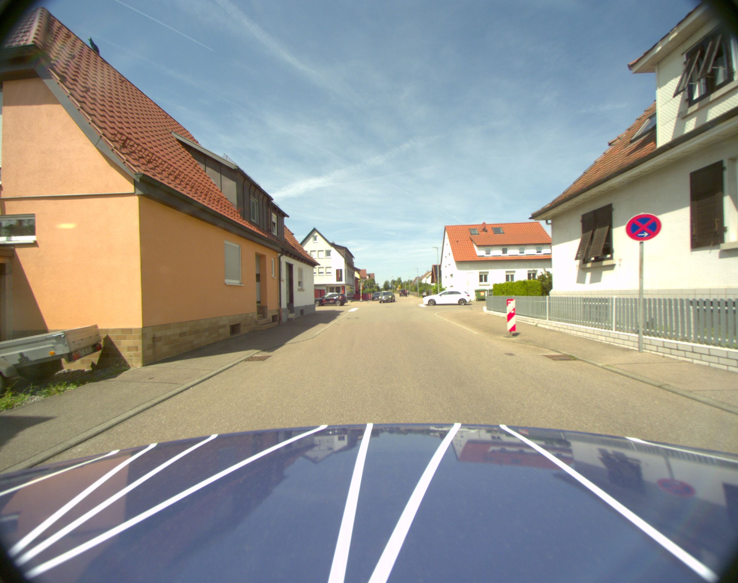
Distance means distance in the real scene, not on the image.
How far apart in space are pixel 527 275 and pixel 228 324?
29520mm

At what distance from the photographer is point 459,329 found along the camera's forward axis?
1074 cm

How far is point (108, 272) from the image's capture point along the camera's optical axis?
5.34 metres

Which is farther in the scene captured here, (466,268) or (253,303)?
(466,268)

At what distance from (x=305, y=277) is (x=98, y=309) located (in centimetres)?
1233

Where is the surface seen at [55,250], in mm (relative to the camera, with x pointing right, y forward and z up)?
(-6498, 5355, 897)

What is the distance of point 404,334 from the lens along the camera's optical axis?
965cm

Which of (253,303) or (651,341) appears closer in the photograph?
(651,341)

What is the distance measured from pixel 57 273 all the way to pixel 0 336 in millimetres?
1690

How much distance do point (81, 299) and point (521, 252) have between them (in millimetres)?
32654

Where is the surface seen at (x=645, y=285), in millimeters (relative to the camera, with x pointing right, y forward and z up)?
(7079, 6659, 227)

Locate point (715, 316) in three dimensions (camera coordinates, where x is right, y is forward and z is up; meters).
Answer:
(6.04, 4.53, -0.39)

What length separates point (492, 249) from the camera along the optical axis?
94.3 ft

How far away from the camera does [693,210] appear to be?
5.60m

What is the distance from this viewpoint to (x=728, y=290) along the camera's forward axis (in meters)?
5.09

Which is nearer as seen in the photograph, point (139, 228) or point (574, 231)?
point (139, 228)

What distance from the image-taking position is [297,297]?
1564 centimetres

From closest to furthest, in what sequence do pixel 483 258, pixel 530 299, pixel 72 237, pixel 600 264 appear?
pixel 72 237 → pixel 600 264 → pixel 530 299 → pixel 483 258

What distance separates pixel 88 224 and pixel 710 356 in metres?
12.2

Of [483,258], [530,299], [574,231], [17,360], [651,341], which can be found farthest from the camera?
[483,258]

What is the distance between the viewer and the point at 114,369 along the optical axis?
17.4ft

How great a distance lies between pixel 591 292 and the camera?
27.7ft

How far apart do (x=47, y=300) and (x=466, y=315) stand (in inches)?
630
